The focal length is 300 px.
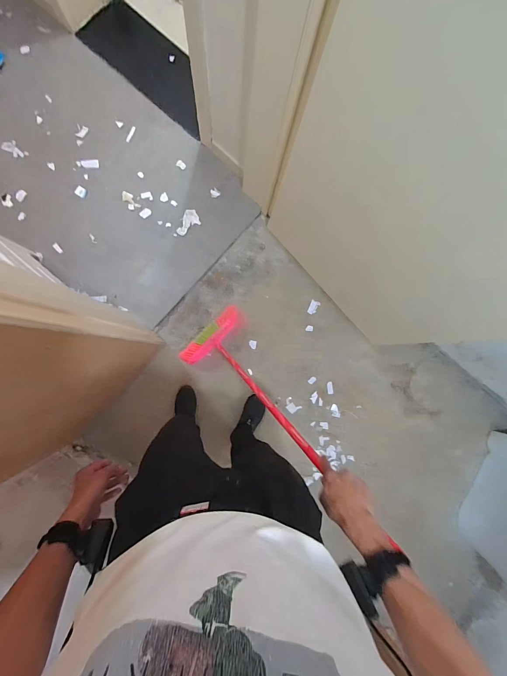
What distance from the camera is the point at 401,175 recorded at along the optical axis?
107.3cm

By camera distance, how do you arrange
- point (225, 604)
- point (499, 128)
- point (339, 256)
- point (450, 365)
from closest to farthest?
1. point (225, 604)
2. point (499, 128)
3. point (339, 256)
4. point (450, 365)

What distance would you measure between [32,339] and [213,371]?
3.027 feet

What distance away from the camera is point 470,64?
2.585 ft

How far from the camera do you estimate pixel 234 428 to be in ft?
4.531

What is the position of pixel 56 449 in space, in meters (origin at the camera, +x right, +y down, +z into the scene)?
(-0.735, 0.416, 1.111)

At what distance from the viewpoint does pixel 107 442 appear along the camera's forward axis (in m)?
1.288

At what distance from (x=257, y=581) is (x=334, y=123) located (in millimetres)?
1362

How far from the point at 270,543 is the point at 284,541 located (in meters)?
0.026

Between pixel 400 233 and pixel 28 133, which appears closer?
pixel 400 233

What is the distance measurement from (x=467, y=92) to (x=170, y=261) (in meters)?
1.192

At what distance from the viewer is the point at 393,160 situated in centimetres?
106.0

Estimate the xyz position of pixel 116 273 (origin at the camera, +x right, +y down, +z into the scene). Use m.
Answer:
(-0.652, -0.307, 1.418)

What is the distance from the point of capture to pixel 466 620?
4.850 feet

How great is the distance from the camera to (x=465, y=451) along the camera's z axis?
1582mm

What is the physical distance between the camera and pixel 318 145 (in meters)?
1.197

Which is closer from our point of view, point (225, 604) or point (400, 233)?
point (225, 604)

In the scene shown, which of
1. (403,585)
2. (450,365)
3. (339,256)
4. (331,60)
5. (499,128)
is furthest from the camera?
(450,365)

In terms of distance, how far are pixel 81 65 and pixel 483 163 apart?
1.767 meters

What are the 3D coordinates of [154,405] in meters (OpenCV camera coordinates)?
(-0.454, 0.310, 1.360)

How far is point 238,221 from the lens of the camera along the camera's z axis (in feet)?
4.761

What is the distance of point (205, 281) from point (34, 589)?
121.1 cm

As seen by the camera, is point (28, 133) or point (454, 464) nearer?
point (28, 133)
